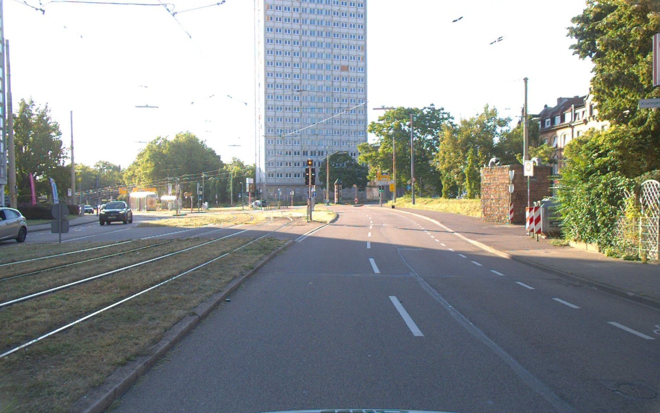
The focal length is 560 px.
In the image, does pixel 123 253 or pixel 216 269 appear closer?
pixel 216 269

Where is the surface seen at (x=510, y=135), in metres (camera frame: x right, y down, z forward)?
(22.27, -8.14, 70.34)

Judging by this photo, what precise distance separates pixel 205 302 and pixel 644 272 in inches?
381

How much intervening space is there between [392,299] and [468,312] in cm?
141

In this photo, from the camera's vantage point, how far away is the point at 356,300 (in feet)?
30.2

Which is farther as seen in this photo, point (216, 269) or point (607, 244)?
point (607, 244)

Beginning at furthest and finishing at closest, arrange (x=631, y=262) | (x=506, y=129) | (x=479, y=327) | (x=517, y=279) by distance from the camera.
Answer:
1. (x=506, y=129)
2. (x=631, y=262)
3. (x=517, y=279)
4. (x=479, y=327)

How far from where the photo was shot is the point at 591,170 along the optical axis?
64.4ft

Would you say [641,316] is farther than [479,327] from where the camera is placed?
Yes

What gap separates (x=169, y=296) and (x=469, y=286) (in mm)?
5724

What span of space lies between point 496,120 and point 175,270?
63.9 meters

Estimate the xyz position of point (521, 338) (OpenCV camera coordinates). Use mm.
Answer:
(2249, 1563, 6720)

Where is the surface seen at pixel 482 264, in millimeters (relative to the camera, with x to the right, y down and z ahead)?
(3987, 1583, 15042)

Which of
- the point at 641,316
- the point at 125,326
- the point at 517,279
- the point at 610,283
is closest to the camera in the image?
the point at 125,326

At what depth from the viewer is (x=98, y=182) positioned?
221 feet

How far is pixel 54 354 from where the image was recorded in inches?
197

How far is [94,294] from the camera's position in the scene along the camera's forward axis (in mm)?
8672

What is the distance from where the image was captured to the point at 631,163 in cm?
1909

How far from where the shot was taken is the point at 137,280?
10101 millimetres

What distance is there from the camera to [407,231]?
29.1m

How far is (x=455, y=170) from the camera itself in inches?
2776

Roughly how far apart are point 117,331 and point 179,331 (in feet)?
2.21

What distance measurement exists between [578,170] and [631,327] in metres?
13.4
